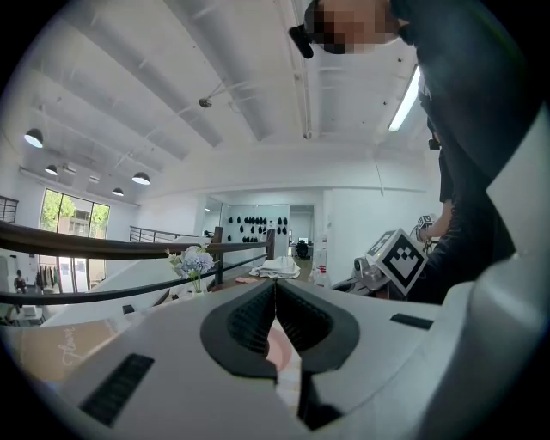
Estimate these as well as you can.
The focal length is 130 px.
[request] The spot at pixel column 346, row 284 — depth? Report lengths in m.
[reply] 0.19
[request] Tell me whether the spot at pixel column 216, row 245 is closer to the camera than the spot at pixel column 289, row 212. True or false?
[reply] true
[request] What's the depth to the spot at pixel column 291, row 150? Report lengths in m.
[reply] 2.85
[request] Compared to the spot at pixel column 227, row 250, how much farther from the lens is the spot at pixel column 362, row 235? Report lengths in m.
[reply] 1.10
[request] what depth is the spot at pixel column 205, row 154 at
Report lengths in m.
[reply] 3.54
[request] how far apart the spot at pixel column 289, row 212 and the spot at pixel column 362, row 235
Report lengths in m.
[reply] 2.69
